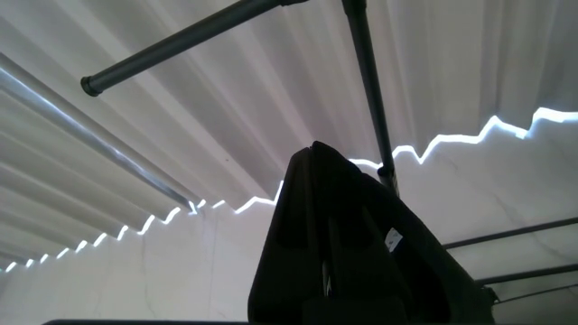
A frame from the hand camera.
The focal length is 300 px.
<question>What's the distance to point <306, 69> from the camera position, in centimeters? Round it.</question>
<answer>It's 99 centimeters away.</answer>
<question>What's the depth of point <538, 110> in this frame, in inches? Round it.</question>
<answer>It's 47 inches away.</answer>
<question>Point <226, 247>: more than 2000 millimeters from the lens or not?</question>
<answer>no</answer>
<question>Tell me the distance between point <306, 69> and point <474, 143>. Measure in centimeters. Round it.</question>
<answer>Close to 82 centimeters.</answer>
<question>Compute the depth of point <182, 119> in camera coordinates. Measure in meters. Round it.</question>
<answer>Approximately 1.11 meters.</answer>
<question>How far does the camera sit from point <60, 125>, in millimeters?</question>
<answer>It's roughly 1125 millimeters from the lens.</answer>
